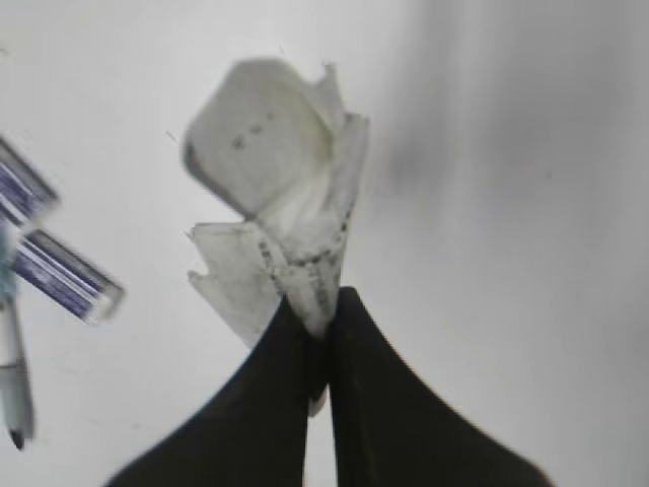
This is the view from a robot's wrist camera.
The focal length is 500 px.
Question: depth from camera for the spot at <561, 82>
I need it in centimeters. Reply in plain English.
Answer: The range from the camera to the spot at <561, 82> is 18.4 centimeters.

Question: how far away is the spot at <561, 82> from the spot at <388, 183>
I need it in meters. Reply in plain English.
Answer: The direct distance between the spot at <388, 183> and the spot at <561, 82> works out to 0.073 meters.

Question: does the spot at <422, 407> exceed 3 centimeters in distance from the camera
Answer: yes

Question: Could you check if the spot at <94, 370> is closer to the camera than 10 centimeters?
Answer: no

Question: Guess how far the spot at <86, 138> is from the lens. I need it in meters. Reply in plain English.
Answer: The z-distance from the camera to the spot at <86, 138> is 0.206 meters.

